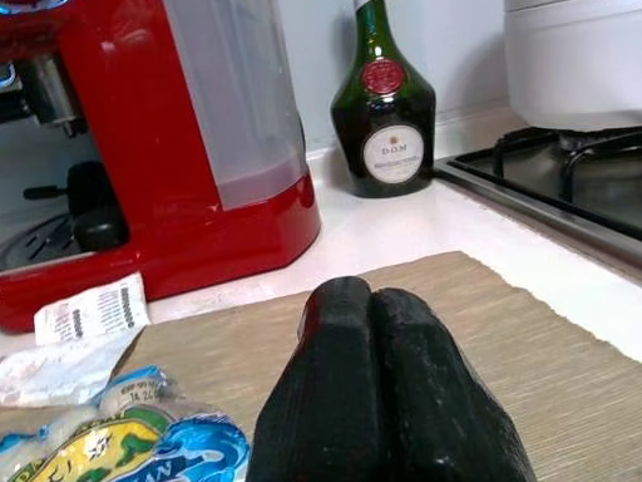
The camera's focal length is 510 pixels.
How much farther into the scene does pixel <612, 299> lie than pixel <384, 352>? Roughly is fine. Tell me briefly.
Estimated 18 cm.
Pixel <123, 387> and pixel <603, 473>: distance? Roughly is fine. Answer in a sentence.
It comes to 19 cm.
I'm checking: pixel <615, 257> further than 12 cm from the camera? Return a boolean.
True
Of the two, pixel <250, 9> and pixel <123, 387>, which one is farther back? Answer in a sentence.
Pixel <250, 9> is deeper.
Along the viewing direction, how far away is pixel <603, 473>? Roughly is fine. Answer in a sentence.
The camera is 15 cm from pixel <603, 473>.
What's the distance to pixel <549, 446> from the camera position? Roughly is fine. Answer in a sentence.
The depth is 17 cm.
